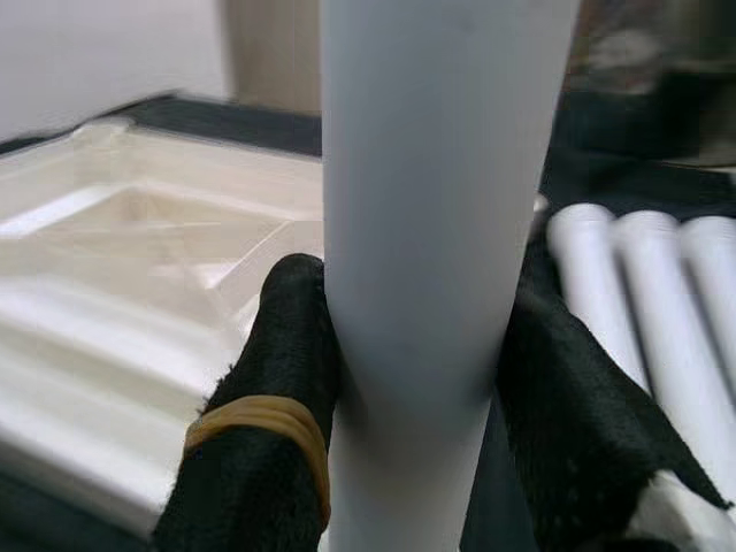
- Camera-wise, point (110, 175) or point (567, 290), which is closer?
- point (567, 290)
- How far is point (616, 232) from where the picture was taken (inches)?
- 15.7 inches
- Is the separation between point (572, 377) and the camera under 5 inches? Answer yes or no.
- yes
